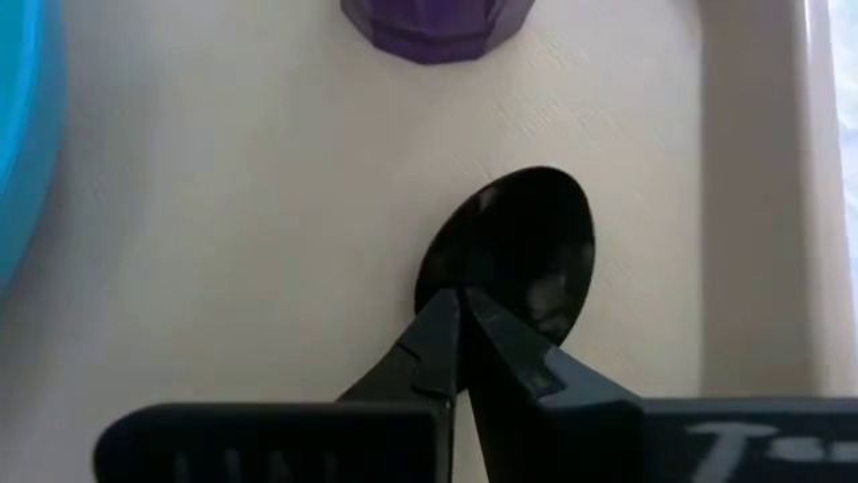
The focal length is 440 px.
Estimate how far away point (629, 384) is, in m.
0.12
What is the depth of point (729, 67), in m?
0.13
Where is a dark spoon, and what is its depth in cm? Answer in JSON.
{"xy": [514, 243], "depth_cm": 11.0}
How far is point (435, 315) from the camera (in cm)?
8.8
